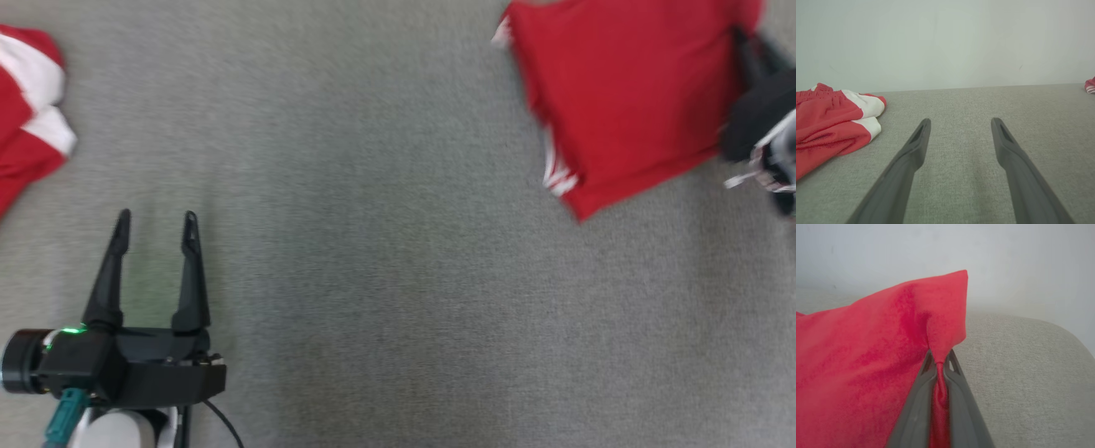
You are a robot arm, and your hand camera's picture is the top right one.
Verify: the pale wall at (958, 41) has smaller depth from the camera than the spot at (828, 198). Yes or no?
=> No.
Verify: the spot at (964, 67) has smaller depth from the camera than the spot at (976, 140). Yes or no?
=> No.
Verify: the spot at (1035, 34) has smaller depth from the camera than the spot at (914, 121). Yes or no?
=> No.
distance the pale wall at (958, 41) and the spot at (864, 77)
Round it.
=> Around 31 centimetres, point to point.
